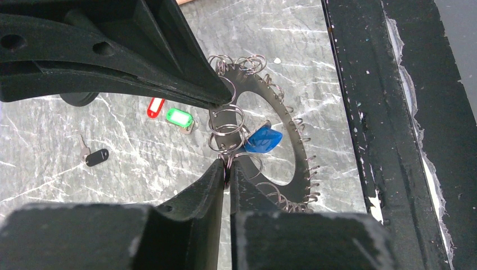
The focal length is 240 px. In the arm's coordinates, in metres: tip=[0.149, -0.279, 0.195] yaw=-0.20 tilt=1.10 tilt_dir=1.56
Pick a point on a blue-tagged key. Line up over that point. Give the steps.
Blue-tagged key: pixel (264, 139)
Going straight down, the gripper lands at: (283, 173)
Offset right in the picture: about 0.015 m, after correcting for the viewing angle (in raw pixels, the point is left of the landing spot)
Offset up in the picture: about 0.020 m
Picture right, in the arm's axes = (cos(yaw), sin(yaw)) = (cos(-0.20), sin(-0.20)) = (0.980, -0.199)
Picture up, in the arm's axes = (-sin(yaw), cos(yaw)) = (0.199, 0.980)
Move = offset right * picture right + offset up * picture up = 0.015 * (0.980, -0.199) + 0.020 * (0.199, 0.980) = (0.019, 0.017) m
Target = tip + move = (0.149, -0.279) + (0.019, 0.017) = (0.168, -0.262) m
Length of the move = sqrt(0.019^2 + 0.017^2) = 0.025 m
Lined up before the move (within 0.02 m)? 0.025 >= 0.02, so no
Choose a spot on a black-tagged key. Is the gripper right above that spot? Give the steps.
Black-tagged key: pixel (98, 157)
Going straight down, the gripper lands at: (283, 173)
Offset right in the picture: about -0.323 m
Offset up in the picture: about 0.029 m
Picture right, in the arm's axes = (cos(yaw), sin(yaw)) = (cos(-0.20), sin(-0.20)) = (0.980, -0.199)
Picture up, in the arm's axes = (-sin(yaw), cos(yaw)) = (0.199, 0.980)
Move = offset right * picture right + offset up * picture up = -0.323 * (0.980, -0.199) + 0.029 * (0.199, 0.980) = (-0.311, 0.093) m
Target = tip + move = (0.149, -0.279) + (-0.311, 0.093) = (-0.162, -0.186) m
Length of the move = sqrt((-0.311)^2 + 0.093^2) = 0.325 m
Lined up (within 0.02 m)? 0.325 >= 0.02, so no
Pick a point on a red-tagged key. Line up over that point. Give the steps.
Red-tagged key: pixel (156, 103)
Going straight down, the gripper lands at: (283, 173)
Offset right in the picture: about -0.204 m
Offset up in the picture: about 0.115 m
Picture right, in the arm's axes = (cos(yaw), sin(yaw)) = (cos(-0.20), sin(-0.20)) = (0.980, -0.199)
Picture up, in the arm's axes = (-sin(yaw), cos(yaw)) = (0.199, 0.980)
Move = offset right * picture right + offset up * picture up = -0.204 * (0.980, -0.199) + 0.115 * (0.199, 0.980) = (-0.177, 0.153) m
Target = tip + move = (0.149, -0.279) + (-0.177, 0.153) = (-0.028, -0.126) m
Length of the move = sqrt((-0.177)^2 + 0.153^2) = 0.234 m
Lined up before the move (within 0.02 m)? 0.234 >= 0.02, so no
